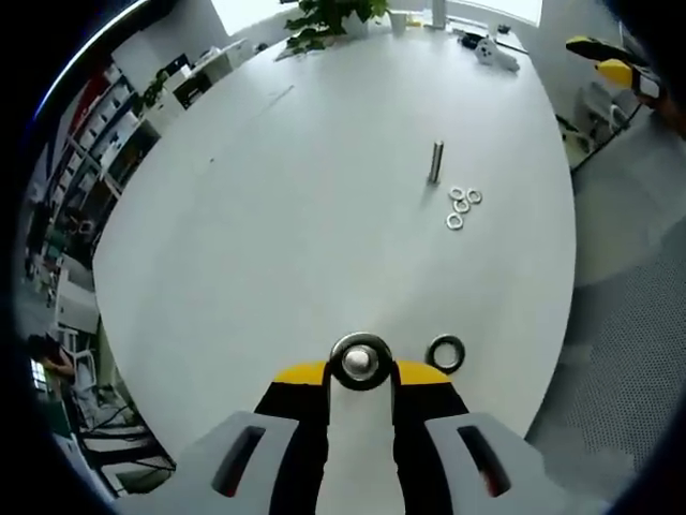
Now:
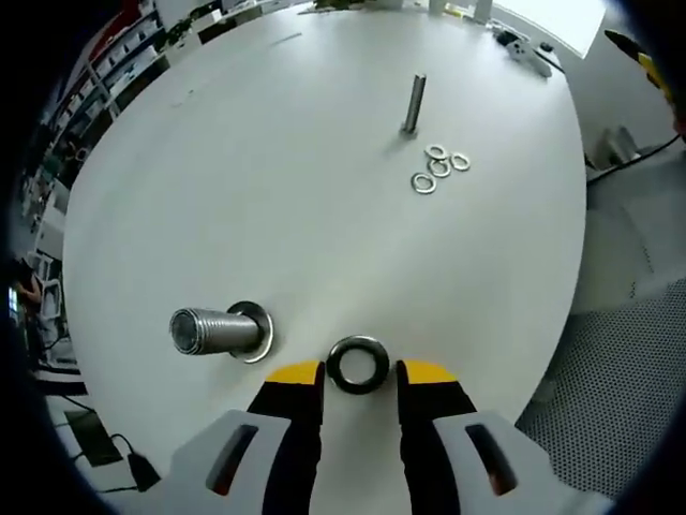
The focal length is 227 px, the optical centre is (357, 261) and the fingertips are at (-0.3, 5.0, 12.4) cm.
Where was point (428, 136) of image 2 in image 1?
[447, 181]
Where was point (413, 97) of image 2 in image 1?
[434, 159]
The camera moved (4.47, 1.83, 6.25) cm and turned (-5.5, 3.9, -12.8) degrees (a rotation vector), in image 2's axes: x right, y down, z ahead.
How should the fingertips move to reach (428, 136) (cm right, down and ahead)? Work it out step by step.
Same point in image 1: (447, 181)
Lens distortion: too large to triangulate
Estimated depth ~ 17.0 cm
Right of the camera ~ 6.2 cm
Down from the camera ~ -10.8 cm
Offset = (right, down, depth) - fingertips = (6.2, -10.8, 17.0) - (-0.3, 5.0, 12.4) = (6.5, -15.8, 4.6) cm
Would closing now pinch that exact spot? no
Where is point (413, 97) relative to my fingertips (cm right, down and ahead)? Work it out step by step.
Same point in image 1: (434, 159)
Lens distortion: too large to triangulate
Estimated depth ~ 13.1 cm
Right of the camera ~ 4.1 cm
Down from the camera ~ -12.0 cm
Offset = (right, down, depth) - fingertips = (4.1, -12.0, 13.1) - (-0.3, 5.0, 12.4) = (4.4, -17.0, 0.7) cm
Would closing now pinch that exact spot? no
